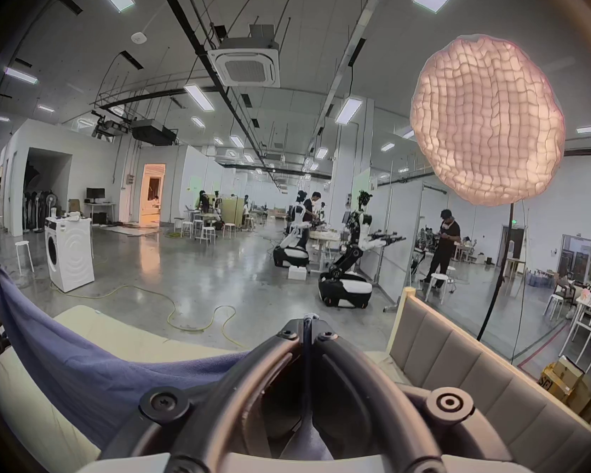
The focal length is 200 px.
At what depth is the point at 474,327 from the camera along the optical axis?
2.033 metres

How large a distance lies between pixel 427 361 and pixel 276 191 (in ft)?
25.068

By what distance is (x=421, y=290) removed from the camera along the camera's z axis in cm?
337.9

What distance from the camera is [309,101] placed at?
19.692ft

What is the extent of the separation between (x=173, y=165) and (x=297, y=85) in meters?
5.084

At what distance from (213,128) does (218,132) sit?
0.937 ft

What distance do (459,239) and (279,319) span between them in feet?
11.514

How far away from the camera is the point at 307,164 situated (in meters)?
7.930

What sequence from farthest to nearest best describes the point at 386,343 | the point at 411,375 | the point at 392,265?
the point at 392,265 > the point at 386,343 > the point at 411,375

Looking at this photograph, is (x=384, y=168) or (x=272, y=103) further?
(x=384, y=168)

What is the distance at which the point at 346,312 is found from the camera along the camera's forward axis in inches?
93.22

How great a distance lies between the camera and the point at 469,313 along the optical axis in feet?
8.113

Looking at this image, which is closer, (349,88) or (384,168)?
(349,88)

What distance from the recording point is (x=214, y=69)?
9.512ft

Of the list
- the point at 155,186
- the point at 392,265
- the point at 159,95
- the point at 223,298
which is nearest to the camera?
the point at 223,298

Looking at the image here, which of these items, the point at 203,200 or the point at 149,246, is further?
the point at 203,200

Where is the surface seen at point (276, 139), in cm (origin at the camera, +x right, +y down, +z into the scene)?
(-87.4, -431.2, 827.1)

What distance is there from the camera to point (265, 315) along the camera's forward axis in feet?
7.027

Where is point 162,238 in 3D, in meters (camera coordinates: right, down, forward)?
(-3.770, 0.073, 4.927)

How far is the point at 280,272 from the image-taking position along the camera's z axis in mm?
3726

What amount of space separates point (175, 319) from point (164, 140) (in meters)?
6.839

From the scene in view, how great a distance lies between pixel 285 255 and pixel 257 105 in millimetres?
6265

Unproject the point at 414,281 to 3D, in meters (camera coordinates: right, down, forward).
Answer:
(2.591, 0.991, 3.805)
